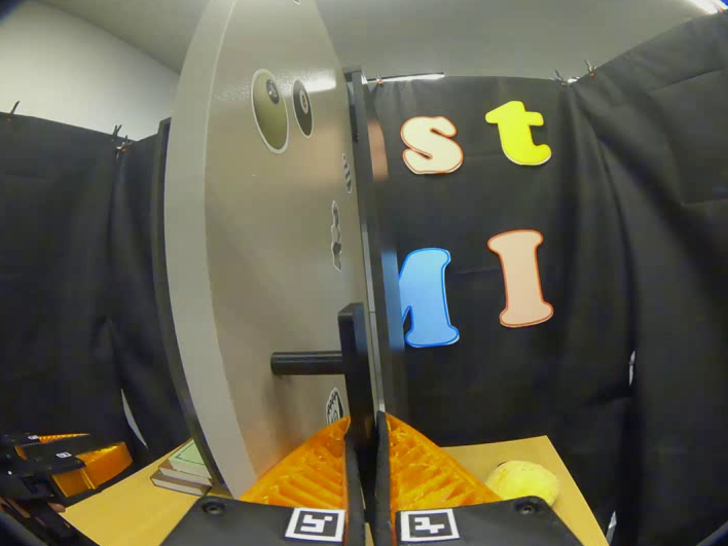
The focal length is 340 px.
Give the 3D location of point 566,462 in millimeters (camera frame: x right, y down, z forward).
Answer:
(622, 656, 707)

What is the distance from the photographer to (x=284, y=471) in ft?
0.285

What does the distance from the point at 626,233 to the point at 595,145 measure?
13.65 inches

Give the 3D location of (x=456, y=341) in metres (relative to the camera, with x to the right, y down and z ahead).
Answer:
(0.247, 0.209, 0.837)

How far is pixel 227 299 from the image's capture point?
0.298ft

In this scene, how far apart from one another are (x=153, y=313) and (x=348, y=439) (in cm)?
108.3

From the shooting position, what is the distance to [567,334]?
80.3cm

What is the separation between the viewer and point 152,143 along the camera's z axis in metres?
0.988

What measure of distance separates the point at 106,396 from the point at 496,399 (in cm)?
135.2

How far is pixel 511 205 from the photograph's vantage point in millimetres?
852

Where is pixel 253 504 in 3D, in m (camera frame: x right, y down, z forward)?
(-0.028, 0.066, 0.060)

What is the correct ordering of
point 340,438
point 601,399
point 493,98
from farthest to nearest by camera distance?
1. point 493,98
2. point 601,399
3. point 340,438

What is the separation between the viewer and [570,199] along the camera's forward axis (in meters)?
0.829

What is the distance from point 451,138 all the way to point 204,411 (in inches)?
38.93

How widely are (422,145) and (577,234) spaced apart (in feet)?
1.789

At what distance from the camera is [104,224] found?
95.2cm

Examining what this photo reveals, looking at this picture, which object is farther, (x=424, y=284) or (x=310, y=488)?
(x=424, y=284)

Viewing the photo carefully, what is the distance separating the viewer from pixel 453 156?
87.3 centimetres

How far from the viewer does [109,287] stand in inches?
36.92

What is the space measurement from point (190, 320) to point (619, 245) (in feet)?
3.315

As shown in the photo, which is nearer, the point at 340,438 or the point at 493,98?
the point at 340,438

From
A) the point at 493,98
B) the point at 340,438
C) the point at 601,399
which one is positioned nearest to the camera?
the point at 340,438
